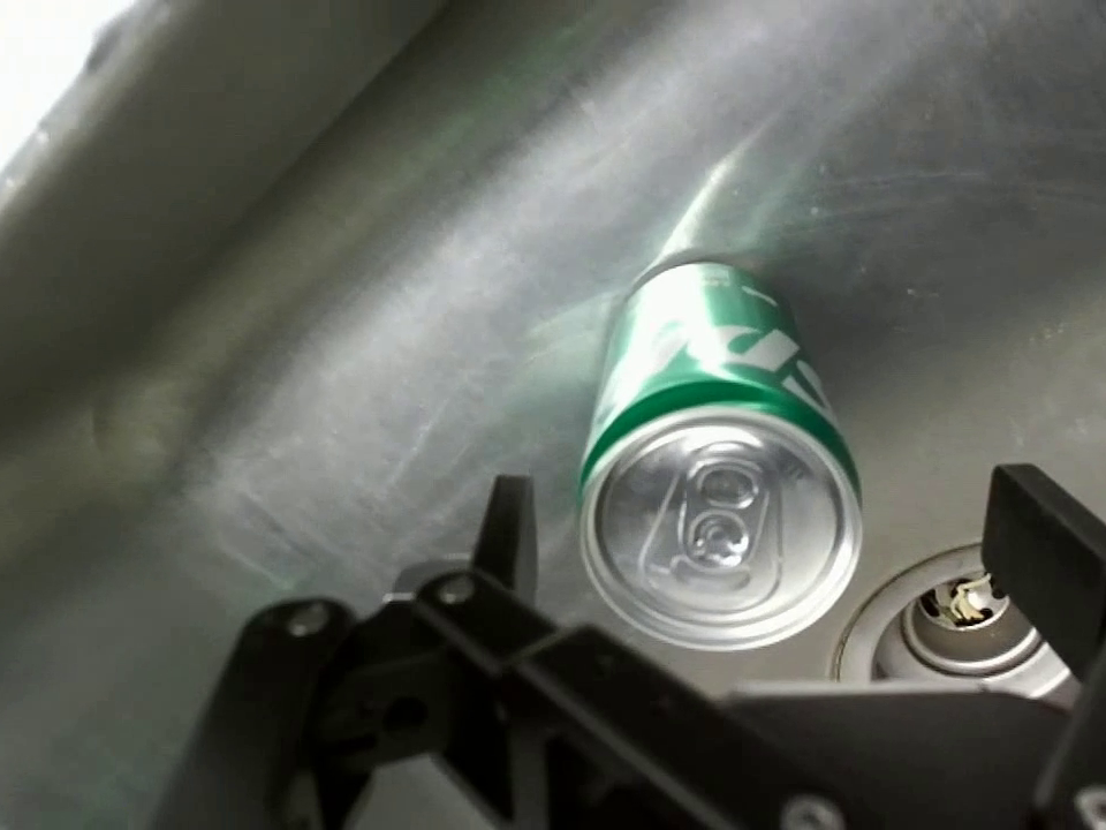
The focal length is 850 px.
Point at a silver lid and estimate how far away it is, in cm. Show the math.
Location: (719, 497)
Edges: (584, 507), (857, 549)
Apparent span = sqrt((857 - 584)^2 + (549 - 507)^2) = 276 px
True span: about 5.2 cm
Depth = focal length * true span / apparent span = 850 * 5.2 / 276 = 16.0 cm
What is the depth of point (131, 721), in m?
0.216
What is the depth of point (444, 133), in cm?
22.8
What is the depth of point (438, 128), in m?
0.228
